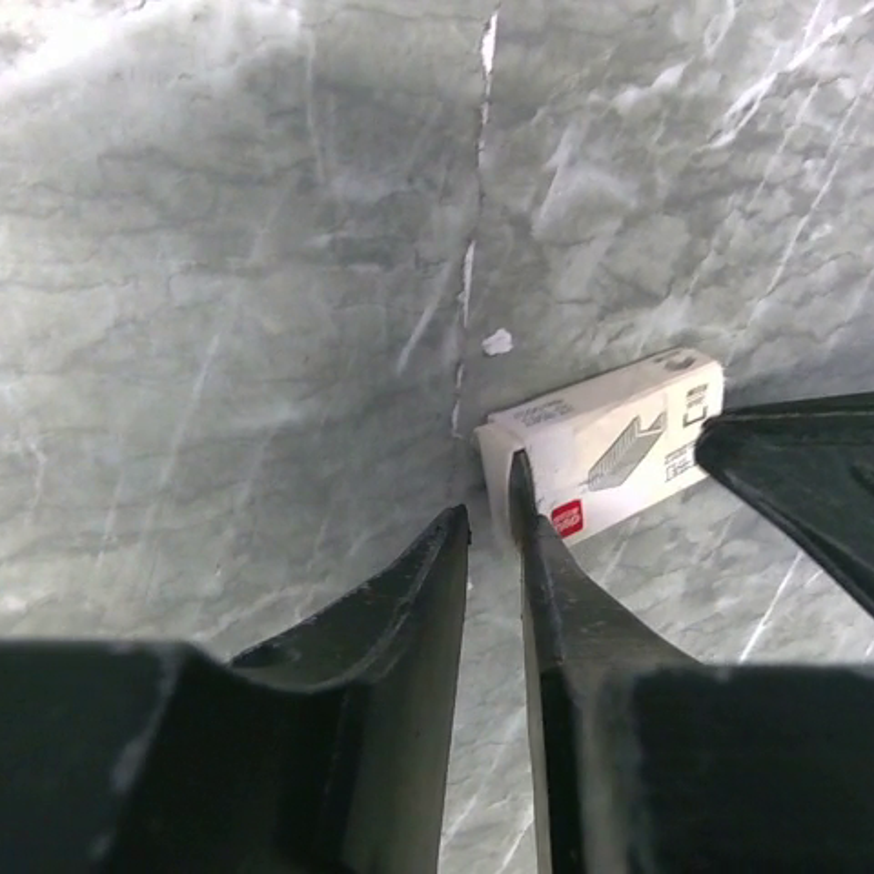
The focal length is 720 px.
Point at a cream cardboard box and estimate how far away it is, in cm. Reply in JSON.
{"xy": [607, 441], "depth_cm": 15.6}
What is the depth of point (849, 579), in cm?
16.7
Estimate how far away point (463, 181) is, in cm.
13.7
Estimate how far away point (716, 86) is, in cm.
15.4
